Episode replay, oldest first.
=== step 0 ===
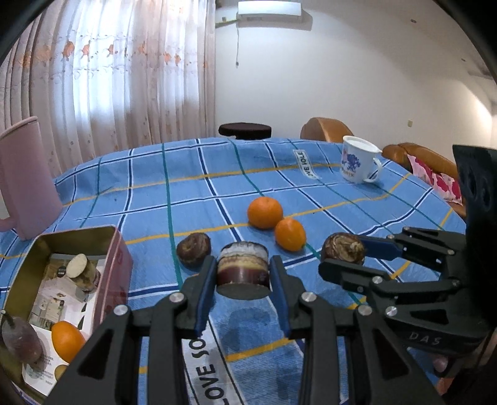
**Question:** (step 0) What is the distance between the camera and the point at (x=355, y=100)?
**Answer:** I'd estimate 188 cm.

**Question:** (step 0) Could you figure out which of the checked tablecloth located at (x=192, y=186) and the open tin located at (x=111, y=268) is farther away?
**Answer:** The checked tablecloth is the farther one.

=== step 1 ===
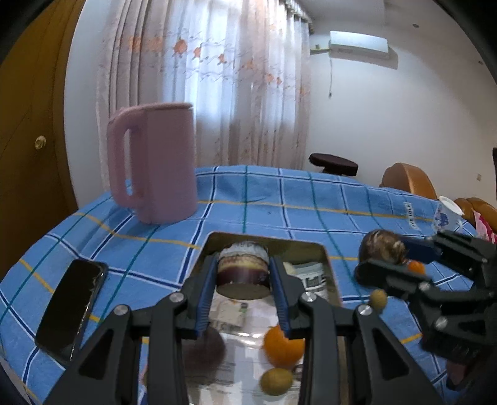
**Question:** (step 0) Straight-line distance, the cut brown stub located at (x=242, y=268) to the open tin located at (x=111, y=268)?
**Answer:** Around 12 cm, point to point.

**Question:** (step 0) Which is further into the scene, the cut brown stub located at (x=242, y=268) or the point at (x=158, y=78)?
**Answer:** Probably the point at (x=158, y=78).

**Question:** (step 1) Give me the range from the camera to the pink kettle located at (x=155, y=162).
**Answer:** It's roughly 28 cm from the lens.

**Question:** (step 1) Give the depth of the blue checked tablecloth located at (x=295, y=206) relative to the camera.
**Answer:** Roughly 40 cm from the viewpoint.

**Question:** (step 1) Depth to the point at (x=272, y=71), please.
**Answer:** Depth: 137 cm.

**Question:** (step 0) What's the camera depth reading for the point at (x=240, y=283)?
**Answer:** 10 cm or so.

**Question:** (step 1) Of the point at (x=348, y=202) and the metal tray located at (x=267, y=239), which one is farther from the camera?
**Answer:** I'd go with the point at (x=348, y=202).

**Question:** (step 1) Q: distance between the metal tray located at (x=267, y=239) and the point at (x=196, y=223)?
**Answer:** Just about 15 cm.

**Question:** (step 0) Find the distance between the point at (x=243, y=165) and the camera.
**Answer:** It's 39 cm away.

